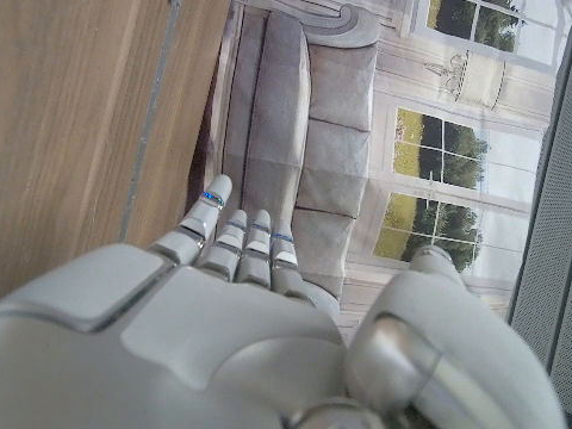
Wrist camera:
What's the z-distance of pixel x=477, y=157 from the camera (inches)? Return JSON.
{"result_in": 24.8}
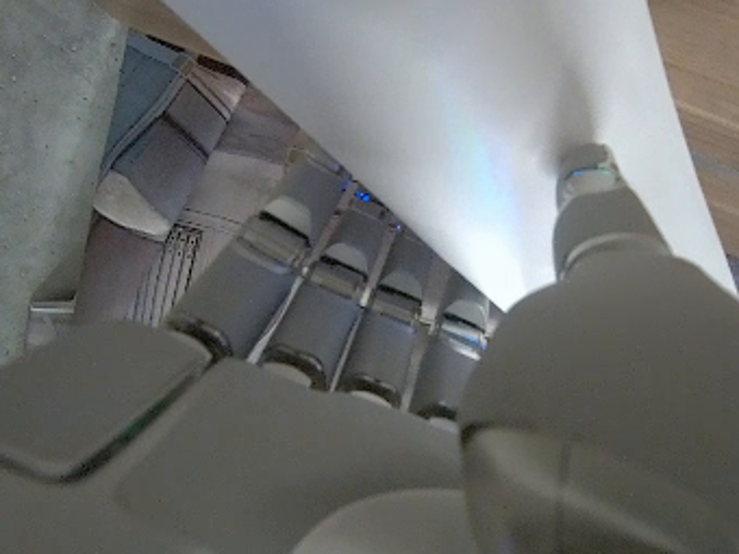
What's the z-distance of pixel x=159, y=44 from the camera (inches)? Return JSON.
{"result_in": 27.5}
